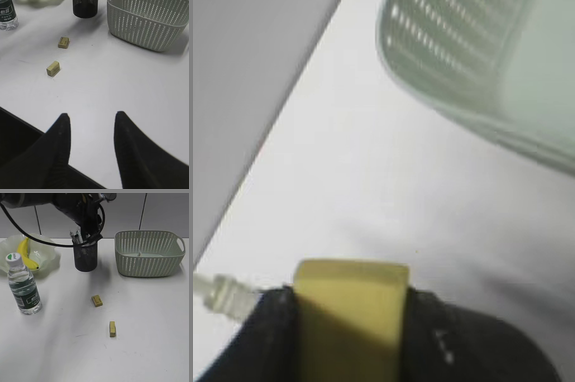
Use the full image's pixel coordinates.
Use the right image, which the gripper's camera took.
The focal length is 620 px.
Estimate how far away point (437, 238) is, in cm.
28.8
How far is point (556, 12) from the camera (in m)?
0.289
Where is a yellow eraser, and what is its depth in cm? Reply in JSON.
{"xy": [347, 374], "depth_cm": 10.6}
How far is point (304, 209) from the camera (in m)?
0.330
